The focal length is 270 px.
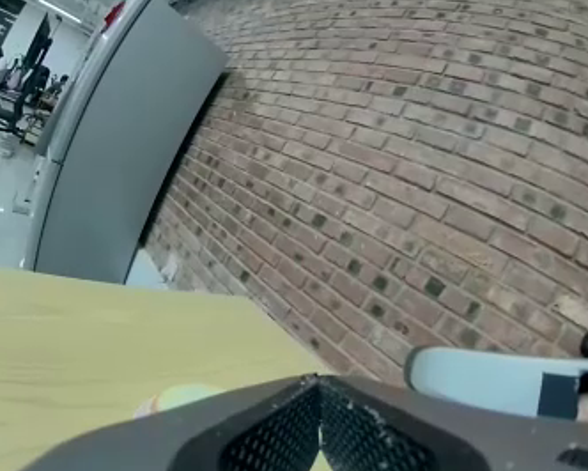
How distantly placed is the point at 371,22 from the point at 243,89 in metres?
0.665

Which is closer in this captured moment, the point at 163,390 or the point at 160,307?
the point at 163,390

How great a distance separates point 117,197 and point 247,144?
28.67 inches

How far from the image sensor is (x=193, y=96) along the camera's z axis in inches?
49.71

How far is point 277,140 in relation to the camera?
3.262ft

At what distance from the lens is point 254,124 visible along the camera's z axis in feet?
3.629

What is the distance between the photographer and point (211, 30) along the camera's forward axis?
5.716 ft

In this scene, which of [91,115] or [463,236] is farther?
[91,115]

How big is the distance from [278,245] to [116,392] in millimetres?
676

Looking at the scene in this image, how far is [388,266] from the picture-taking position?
0.655 metres

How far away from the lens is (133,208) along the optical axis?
4.337ft

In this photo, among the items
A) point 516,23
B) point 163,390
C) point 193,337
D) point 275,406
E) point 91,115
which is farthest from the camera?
point 91,115

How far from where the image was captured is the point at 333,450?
0.089 metres

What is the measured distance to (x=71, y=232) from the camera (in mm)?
1133

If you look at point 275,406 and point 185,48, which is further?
point 185,48

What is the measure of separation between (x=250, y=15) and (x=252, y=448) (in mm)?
2041

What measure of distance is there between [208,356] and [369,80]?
2.973 feet

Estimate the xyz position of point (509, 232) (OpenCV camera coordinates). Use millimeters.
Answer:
(485, -8, 497)

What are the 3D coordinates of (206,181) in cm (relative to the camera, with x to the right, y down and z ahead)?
(-41.3, -25.3, 122.6)

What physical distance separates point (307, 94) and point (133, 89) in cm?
79.3

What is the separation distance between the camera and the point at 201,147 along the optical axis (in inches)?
52.23

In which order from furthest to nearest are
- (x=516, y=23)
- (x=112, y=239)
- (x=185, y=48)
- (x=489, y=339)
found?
(x=112, y=239), (x=185, y=48), (x=516, y=23), (x=489, y=339)

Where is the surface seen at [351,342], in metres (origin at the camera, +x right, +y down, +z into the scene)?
(0.151, 0.288, 0.673)
